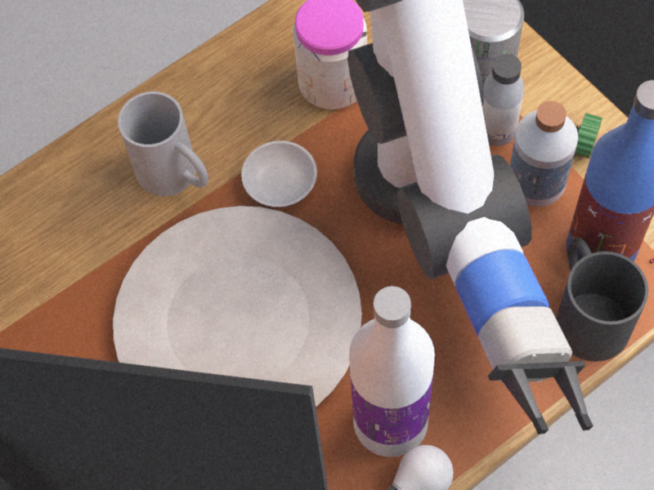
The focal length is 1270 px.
Between the bottle at column 620, row 184 and the bowl at column 279, row 173, the greater distance from the camera belongs to the bowl.
The segment joining the bowl at column 279, row 173 and the bottle at column 620, row 184 has a length of 0.41m.
The spot at pixel column 455, row 398 and the spot at pixel column 363, row 371 are 0.22m apart.
From the viewpoint of this photo, the spot at pixel column 516, row 363 is 1.16m away.
In the real scene, the spot at pixel column 516, row 363 and the spot at pixel column 10, row 357 are separated by 0.50m, point to point.
In this image, the depth of the spot at pixel column 118, row 38 is roughly 2.40m.
